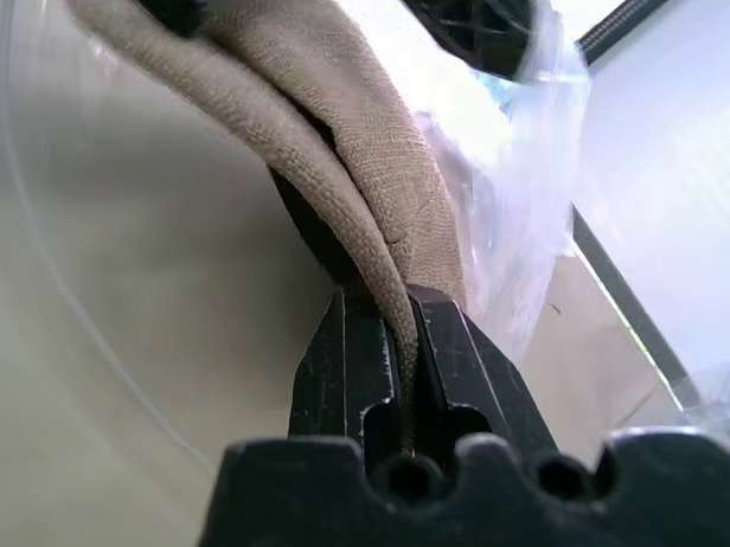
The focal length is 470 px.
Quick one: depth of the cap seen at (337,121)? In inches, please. Looks like 3.8 in.
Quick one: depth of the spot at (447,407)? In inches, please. Looks like 2.5 in.
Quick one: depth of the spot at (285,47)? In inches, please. Looks like 3.8 in.
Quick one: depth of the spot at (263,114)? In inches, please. Looks like 3.2 in.
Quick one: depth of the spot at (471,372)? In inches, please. Looks like 2.7 in.
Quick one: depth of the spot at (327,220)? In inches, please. Looks like 3.3 in.
